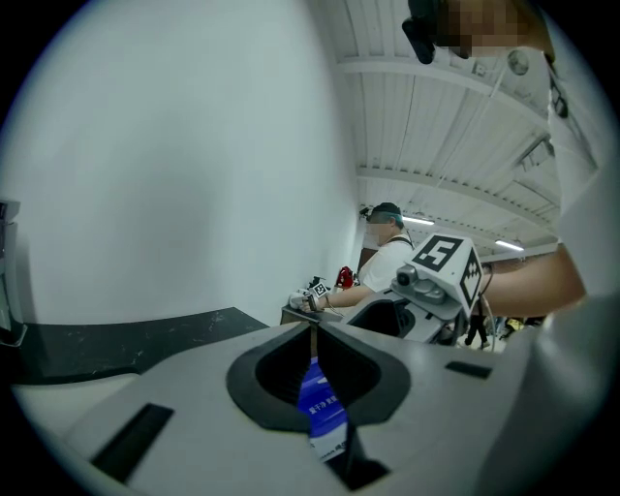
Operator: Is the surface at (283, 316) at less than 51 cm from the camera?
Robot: nope
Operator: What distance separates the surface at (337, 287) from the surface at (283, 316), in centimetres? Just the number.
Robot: 190.9
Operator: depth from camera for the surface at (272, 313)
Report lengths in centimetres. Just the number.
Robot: 70.0
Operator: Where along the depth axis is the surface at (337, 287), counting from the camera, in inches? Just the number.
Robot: 100.5
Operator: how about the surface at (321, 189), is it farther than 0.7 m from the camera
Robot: yep
